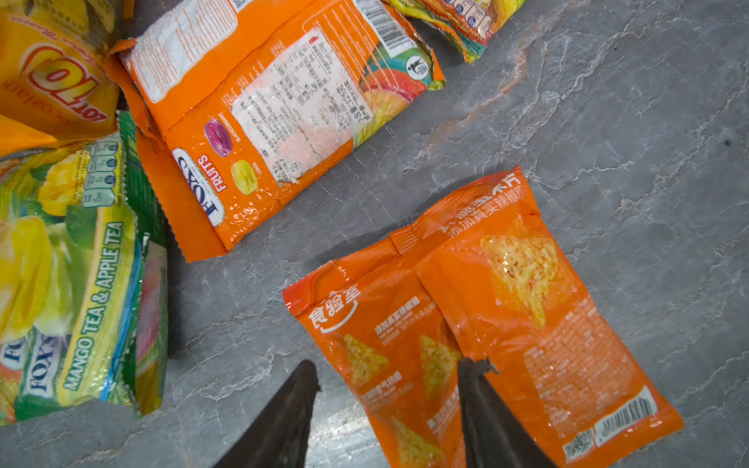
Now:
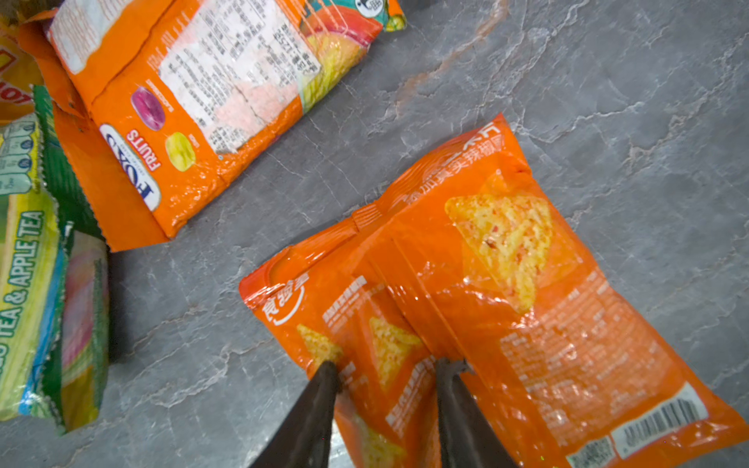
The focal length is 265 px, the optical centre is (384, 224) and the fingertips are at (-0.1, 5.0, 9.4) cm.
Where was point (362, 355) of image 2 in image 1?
[408, 367]
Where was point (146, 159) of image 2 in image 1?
[214, 181]
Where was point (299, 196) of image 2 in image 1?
[340, 220]
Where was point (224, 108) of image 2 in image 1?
[286, 143]
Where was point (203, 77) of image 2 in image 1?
[271, 116]
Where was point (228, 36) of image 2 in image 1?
[297, 86]
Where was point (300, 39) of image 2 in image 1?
[359, 94]
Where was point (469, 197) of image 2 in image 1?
[499, 237]
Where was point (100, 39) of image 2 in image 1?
[182, 75]
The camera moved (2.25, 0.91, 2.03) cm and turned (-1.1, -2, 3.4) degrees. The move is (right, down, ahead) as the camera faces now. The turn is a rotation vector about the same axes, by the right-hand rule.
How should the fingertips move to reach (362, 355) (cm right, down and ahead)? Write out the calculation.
In image 1: (408, 367)
Lens distortion: small
Corrected for the turn = (408, 367) rotated by (1.1, 2, -3.4) degrees = (425, 359)
Disparity in x = 425 - 362 = 63 px
Pixels from centre = 425 - 384 = 41 px
Depth = (focal length * move right - pixels from centre * move ahead) / disparity = (265 * 2.25 - 41 * 2.03) / 63 = (596.25 - 83.23) / 63 = 513.02 / 63 = 8.1 cm
Right of the camera ~ -0.7 cm
Down from the camera ~ 3.8 cm
Offset = (right, down, depth) - fingertips = (-0.7, 3.8, 8.1) - (-0.1, 5.0, 9.4) = (-0.6, -1.2, -1.3) cm
Between the fingers? maybe
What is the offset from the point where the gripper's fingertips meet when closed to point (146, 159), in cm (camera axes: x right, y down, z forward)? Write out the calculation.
In image 1: (214, 181)
Lens distortion: small
Corrected for the turn = (214, 181) rotated by (1.1, 2, -3.4) degrees = (224, 186)
Disparity in x = 224 - 146 = 78 px
Pixels from centre = 224 - 384 = -160 px
Depth = (focal length * move right - pixels from centre * move ahead) / disparity = (265 * 2.25 - (-160) * 2.03) / 78 = (596.25 - (-324.8)) / 78 = 921.05 / 78 = 11.8 cm
Right of the camera ~ -10.6 cm
Down from the camera ~ -2.7 cm
Offset = (right, down, depth) - fingertips = (-10.6, -2.7, 11.8) - (-0.1, 5.0, 9.4) = (-10.5, -7.7, 2.4) cm
Between the fingers? no
